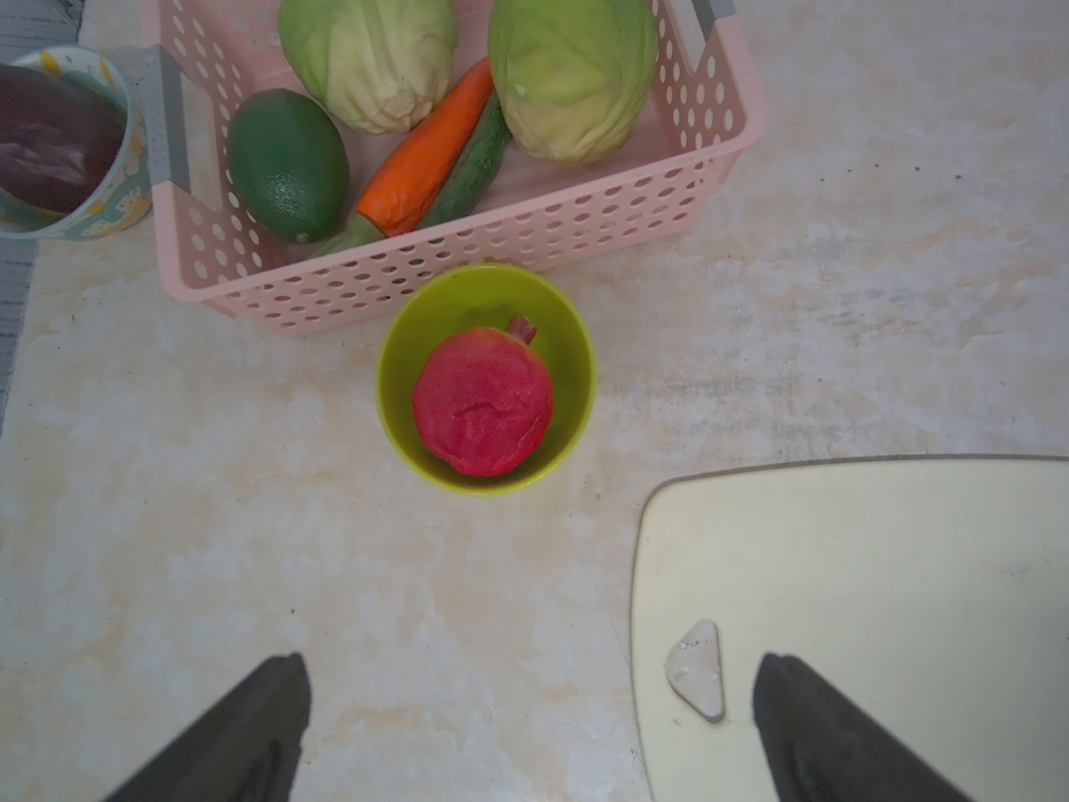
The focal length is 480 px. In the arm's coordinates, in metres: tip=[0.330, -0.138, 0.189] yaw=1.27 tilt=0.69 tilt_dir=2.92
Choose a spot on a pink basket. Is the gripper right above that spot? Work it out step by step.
Pink basket: pixel (385, 280)
Spot straight below the gripper: (534, 562)
Gap right in the picture ≈ -0.077 m
Gap up in the picture ≈ 0.140 m
Picture right, in the arm's axes = (cos(yaw), sin(yaw)) = (cos(1.27), sin(1.27)) = (0.296, 0.955)
Picture up, in the arm's axes = (-sin(yaw), cos(yaw)) = (-0.955, 0.296)
Move = gap right · picture right + gap up · picture up = -0.077 · (0.296, 0.955) + 0.140 · (-0.955, 0.296) = (-0.156, -0.032) m
New position = tip + move = (0.330, -0.138) + (-0.156, -0.032) = (0.174, -0.170) m
Length of the move = √((-0.156)² + (-0.032)²) = 0.159 m
Lined up (within 0.02 m)? 0.159 ≥ 0.02, so no
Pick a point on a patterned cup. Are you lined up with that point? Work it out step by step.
Patterned cup: pixel (54, 222)
Spot straight below the gripper: (534, 562)
Gap right in the picture ≈ -0.291 m
Gap up in the picture ≈ 0.189 m
Picture right, in the arm's axes = (cos(yaw), sin(yaw)) = (cos(1.27), sin(1.27)) = (0.296, 0.955)
Picture up, in the arm's axes = (-sin(yaw), cos(yaw)) = (-0.955, 0.296)
Move = gap right · picture right + gap up · picture up = -0.291 · (0.296, 0.955) + 0.189 · (-0.955, 0.296) = (-0.267, -0.222) m
New position = tip + move = (0.330, -0.138) + (-0.267, -0.222) = (0.063, -0.360) m
Length of the move = √((-0.267)² + (-0.222)²) = 0.347 m
Lined up (within 0.02 m)? 0.347 ≥ 0.02, so no
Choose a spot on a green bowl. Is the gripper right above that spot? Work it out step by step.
Green bowl: pixel (579, 357)
Spot straight below the gripper: (534, 562)
Gap right in the picture ≈ 0.026 m
Gap up in the picture ≈ 0.095 m
Picture right, in the arm's axes = (cos(yaw), sin(yaw)) = (cos(1.27), sin(1.27)) = (0.296, 0.955)
Picture up, in the arm's axes = (-sin(yaw), cos(yaw)) = (-0.955, 0.296)
Move = gap right · picture right + gap up · picture up = 0.026 · (0.296, 0.955) + 0.095 · (-0.955, 0.296) = (-0.083, 0.053) m
New position = tip + move = (0.330, -0.138) + (-0.083, 0.053) = (0.247, -0.085) m
Length of the move = √((-0.083)² + 0.053²) = 0.098 m
Lined up (within 0.02 m)? 0.098 ≥ 0.02, so no
